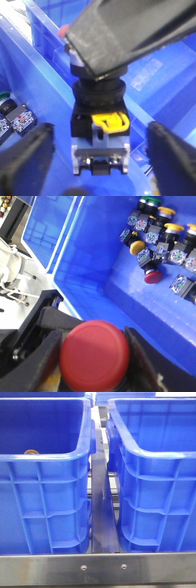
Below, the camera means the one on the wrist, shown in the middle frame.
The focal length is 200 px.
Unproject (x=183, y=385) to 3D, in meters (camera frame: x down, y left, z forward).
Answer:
(0.028, -0.026, 0.064)

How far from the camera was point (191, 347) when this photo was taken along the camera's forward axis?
34.1cm

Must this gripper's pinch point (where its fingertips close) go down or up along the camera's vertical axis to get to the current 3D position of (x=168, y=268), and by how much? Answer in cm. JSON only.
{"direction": "up", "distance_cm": 7.9}

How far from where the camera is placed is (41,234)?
824mm

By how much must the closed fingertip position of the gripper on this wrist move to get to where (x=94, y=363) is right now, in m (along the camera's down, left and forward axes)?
(0.003, -0.001, -0.023)

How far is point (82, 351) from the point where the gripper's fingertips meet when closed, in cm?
2.0

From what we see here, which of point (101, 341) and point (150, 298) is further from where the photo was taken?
point (150, 298)

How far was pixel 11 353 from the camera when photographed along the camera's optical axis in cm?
15.9

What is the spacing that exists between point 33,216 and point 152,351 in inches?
32.17

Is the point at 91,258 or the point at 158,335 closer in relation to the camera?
the point at 158,335

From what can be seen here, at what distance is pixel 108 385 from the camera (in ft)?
0.292

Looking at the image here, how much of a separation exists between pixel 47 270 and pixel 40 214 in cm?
39.6

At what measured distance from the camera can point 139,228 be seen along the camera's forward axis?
0.443m

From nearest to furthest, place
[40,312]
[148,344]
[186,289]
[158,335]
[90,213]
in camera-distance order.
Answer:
[148,344], [40,312], [186,289], [158,335], [90,213]

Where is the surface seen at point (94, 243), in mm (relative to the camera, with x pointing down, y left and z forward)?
(-126, 10, 499)

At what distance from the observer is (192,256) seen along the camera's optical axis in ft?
1.085

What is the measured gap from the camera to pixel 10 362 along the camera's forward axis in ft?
0.517

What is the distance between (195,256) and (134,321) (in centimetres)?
19.0

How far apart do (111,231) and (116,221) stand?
0.026 m

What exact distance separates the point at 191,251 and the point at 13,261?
87.90 inches

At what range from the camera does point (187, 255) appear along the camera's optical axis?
0.344 metres

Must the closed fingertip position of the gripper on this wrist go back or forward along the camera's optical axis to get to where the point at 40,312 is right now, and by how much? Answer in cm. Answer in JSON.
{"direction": "forward", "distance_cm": 7.8}

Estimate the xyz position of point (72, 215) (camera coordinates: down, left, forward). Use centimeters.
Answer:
(-18.5, 6.0, 47.0)

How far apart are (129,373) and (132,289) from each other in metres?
0.378

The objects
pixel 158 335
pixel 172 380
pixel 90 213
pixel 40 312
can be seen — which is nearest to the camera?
pixel 172 380

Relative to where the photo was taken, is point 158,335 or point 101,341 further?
point 158,335

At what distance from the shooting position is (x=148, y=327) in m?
0.419
